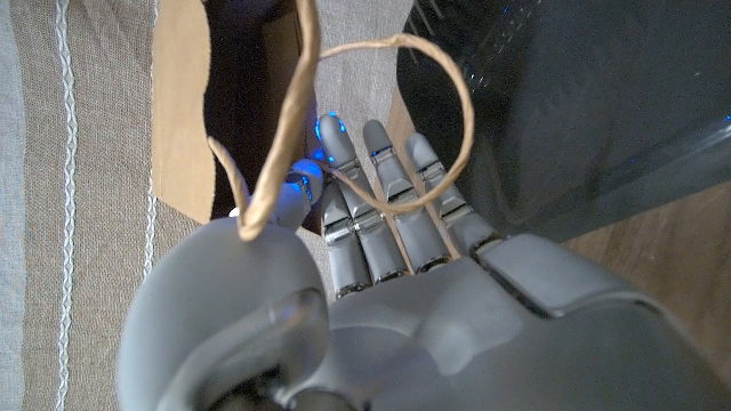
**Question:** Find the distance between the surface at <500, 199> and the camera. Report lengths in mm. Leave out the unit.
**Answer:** 197

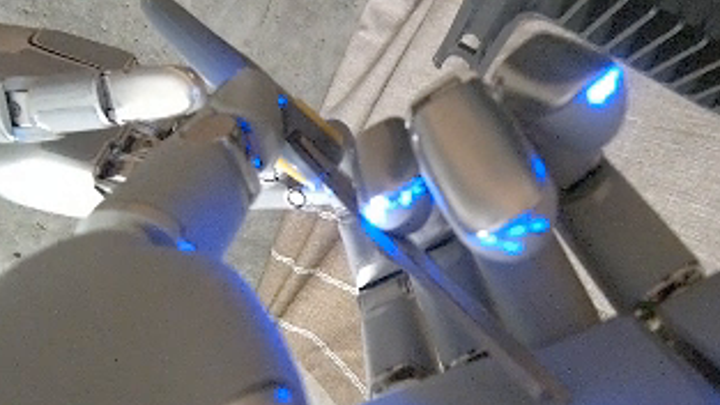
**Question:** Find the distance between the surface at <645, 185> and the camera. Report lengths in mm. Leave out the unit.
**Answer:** 484

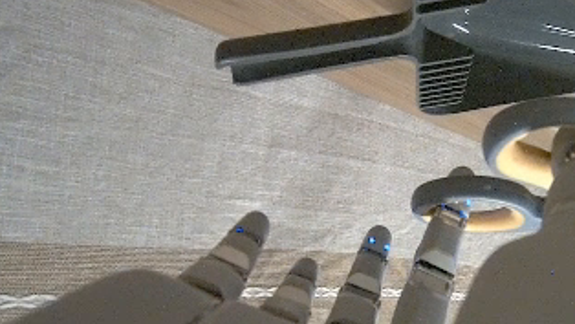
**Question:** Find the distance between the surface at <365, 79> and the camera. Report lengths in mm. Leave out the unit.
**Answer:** 575

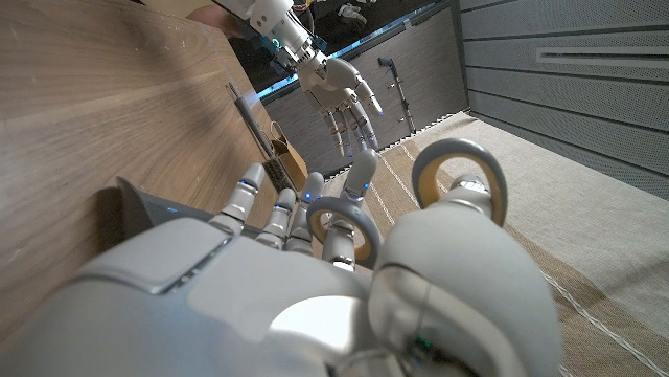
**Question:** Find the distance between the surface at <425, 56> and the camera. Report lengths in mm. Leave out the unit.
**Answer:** 1968

